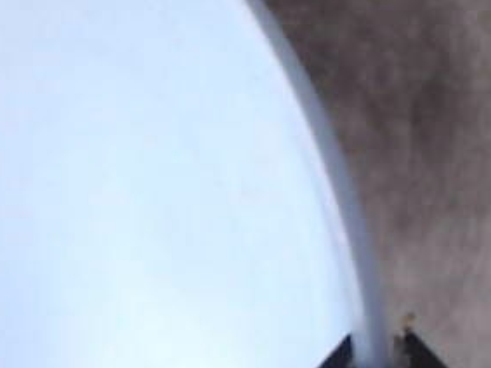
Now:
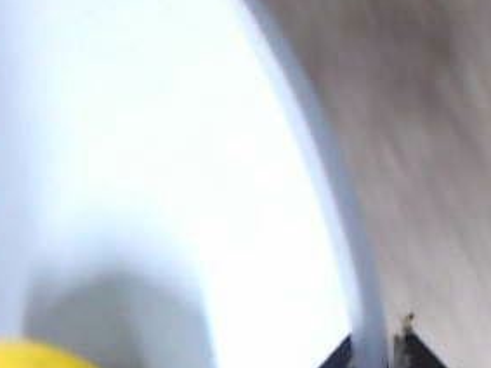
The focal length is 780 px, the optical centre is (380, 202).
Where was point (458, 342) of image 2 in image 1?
hidden
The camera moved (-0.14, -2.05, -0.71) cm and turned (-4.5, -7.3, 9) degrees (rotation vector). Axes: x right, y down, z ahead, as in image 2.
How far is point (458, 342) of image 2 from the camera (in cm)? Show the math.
Same point in image 1: hidden, so can't triangulate
Estimated depth ≈ 23.1 cm
